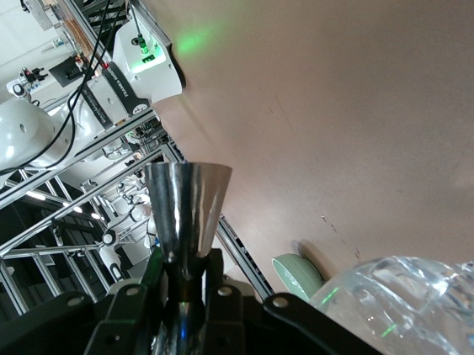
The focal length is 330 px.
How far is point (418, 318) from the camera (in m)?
0.144
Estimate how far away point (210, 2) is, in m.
0.427
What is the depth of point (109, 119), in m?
0.714
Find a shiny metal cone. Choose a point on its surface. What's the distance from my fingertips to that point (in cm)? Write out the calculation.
Where the fingertips would meet: pixel (186, 280), depth ≈ 16.4 cm
Shiny metal cone: pixel (186, 191), depth ≈ 13.6 cm
Ahead = object depth - fingertip depth = 13.6 - 16.4 = -2.8 cm
Right of the fingertips ≈ 0.2 cm
Down from the fingertips ≈ -4.8 cm
Total distance = sqrt(ahead^2 + right^2 + down^2) = sqrt((-2.8)^2 + 0.2^2 + (-4.8)^2) = 5.6 cm
